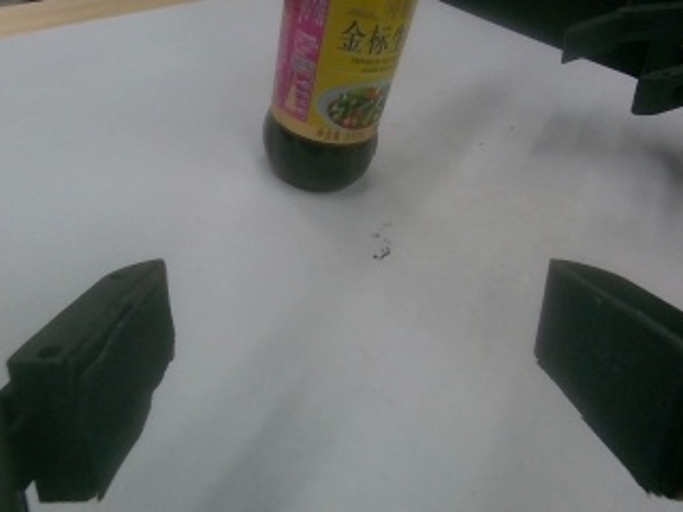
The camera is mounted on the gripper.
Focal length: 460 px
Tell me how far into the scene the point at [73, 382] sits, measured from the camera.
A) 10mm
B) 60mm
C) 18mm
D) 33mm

B

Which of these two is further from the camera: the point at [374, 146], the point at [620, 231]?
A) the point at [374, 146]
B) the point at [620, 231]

B

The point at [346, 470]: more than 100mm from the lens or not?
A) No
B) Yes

B

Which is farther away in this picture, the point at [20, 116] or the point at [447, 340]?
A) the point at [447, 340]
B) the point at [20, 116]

B

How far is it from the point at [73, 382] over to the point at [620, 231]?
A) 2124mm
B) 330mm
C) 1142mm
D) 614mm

B

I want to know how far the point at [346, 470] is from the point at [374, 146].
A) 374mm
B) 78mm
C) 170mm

C

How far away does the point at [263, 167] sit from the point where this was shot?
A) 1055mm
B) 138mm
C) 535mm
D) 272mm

D

